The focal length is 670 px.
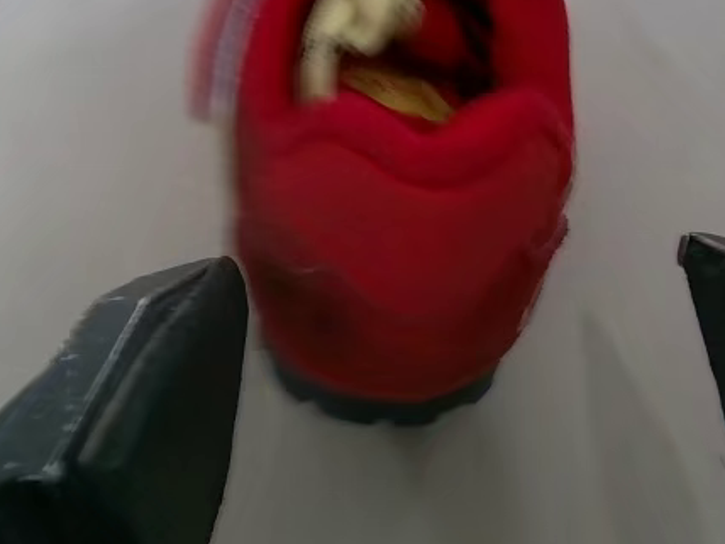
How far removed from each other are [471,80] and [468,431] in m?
0.060

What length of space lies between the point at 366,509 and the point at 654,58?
0.431 ft

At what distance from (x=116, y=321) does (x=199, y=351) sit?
11 millimetres

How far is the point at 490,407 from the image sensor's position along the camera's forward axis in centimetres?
11.4

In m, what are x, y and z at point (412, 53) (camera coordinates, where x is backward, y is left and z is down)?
(-0.114, -0.009, -0.038)

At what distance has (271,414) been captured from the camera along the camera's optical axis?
106 mm

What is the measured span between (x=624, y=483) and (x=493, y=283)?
4.2cm

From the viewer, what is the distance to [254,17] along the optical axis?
10.4 cm

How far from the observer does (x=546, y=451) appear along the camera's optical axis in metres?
0.109

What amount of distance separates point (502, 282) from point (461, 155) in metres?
0.018

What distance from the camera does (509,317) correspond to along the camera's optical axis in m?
0.100

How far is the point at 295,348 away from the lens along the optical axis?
105 mm

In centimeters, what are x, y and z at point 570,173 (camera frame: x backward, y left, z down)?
(-9.7, -3.0, -1.4)

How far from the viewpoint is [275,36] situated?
0.103m

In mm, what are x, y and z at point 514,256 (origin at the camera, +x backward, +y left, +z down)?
(-91, -21, -2)

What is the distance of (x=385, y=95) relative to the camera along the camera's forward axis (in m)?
0.113

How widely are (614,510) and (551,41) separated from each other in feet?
0.243

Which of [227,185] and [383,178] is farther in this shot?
[227,185]

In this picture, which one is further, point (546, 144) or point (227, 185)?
point (227, 185)

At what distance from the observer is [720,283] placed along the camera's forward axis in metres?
0.088
